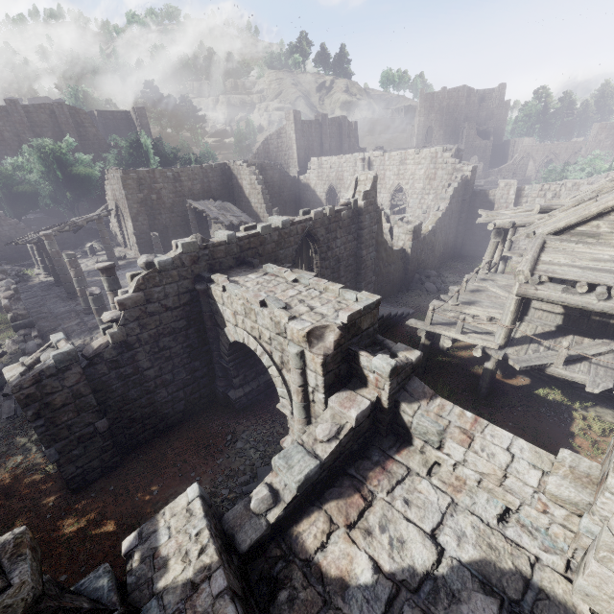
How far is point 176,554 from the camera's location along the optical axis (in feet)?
15.0

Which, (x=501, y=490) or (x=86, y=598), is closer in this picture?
(x=86, y=598)

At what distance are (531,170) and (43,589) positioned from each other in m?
80.7

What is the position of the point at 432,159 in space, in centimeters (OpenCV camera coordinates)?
(1081, -1272, 2652)

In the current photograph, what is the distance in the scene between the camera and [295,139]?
35750mm

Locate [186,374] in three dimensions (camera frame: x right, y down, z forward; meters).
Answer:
(-4.15, 2.33, 10.58)

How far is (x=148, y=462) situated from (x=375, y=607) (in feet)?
25.0

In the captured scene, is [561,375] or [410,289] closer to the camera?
[561,375]

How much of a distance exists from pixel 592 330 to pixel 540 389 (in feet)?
8.66

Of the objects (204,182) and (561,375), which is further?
(204,182)

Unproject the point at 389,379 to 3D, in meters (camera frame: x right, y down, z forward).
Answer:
(1.73, 1.53, 6.49)

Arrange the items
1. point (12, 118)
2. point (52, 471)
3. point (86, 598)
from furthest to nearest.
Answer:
point (12, 118)
point (52, 471)
point (86, 598)

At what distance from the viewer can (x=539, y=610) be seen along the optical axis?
4.43m

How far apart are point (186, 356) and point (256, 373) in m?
2.60

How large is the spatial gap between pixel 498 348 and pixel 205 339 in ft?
32.7

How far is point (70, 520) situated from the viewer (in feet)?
25.7

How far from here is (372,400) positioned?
6.79 meters

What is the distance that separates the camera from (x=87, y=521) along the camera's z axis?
7801mm

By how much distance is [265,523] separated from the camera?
545 centimetres

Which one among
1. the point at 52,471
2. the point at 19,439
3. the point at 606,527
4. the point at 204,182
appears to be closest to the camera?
the point at 606,527

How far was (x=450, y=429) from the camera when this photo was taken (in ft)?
20.7

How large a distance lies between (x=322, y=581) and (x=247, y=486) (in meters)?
3.89

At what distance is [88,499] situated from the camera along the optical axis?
27.5 ft
